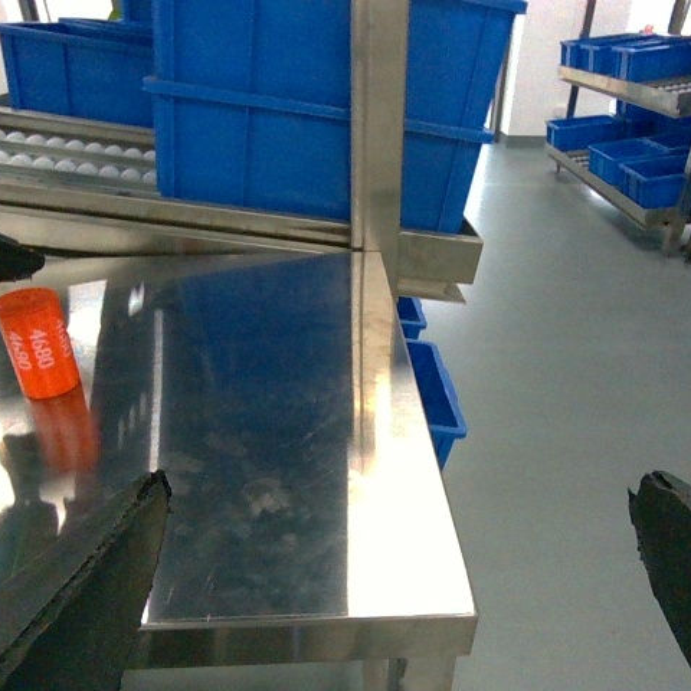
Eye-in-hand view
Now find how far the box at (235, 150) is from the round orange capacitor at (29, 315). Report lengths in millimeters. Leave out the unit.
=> 459
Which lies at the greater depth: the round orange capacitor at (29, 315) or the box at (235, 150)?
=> box
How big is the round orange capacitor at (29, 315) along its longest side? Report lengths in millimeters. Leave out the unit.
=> 90
